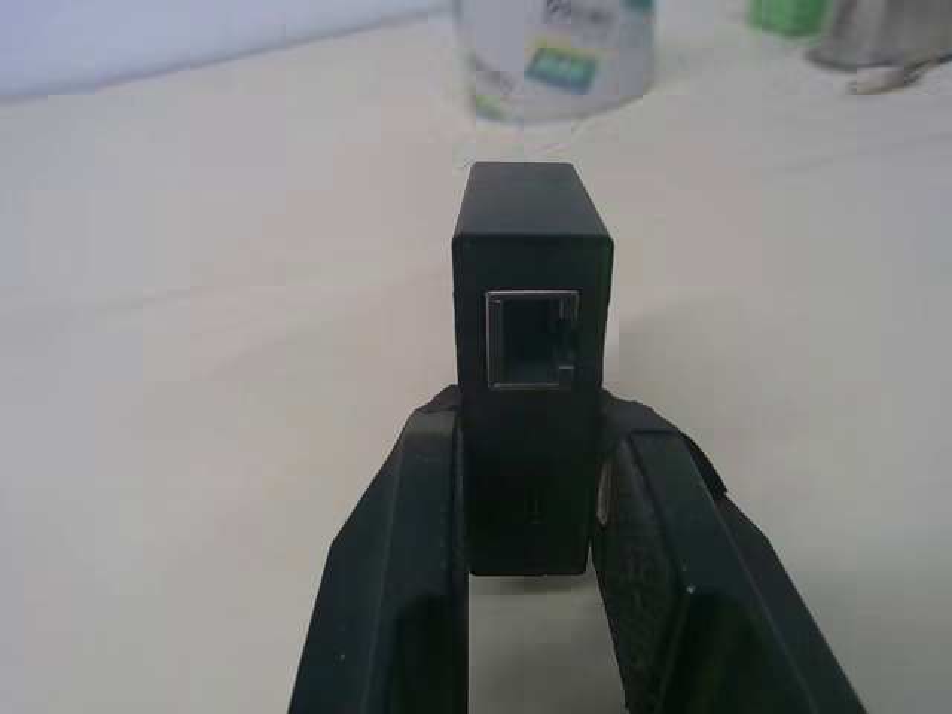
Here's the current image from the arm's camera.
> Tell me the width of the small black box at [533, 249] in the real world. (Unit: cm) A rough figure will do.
about 2 cm
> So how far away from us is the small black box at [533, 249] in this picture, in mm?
about 75 mm
